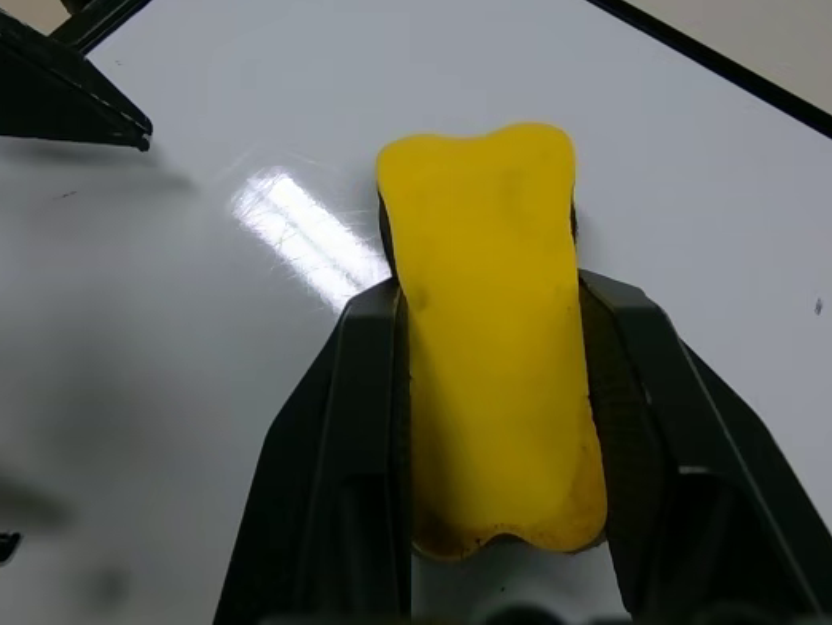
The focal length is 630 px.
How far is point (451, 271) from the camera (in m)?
0.099
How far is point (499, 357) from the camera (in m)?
0.092
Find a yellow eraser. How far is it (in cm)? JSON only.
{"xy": [504, 437], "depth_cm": 8.9}
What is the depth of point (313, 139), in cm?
13.2
